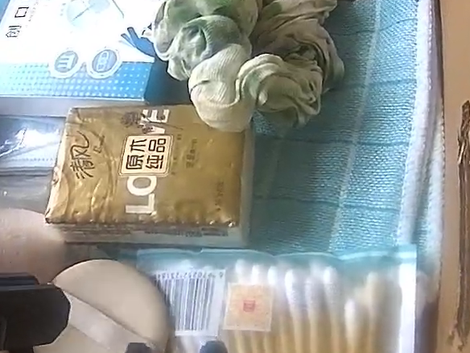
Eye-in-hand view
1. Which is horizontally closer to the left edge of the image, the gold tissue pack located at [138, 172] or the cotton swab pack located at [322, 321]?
the gold tissue pack
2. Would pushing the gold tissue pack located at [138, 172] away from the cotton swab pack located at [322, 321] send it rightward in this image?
no
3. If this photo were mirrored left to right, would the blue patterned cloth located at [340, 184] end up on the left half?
yes
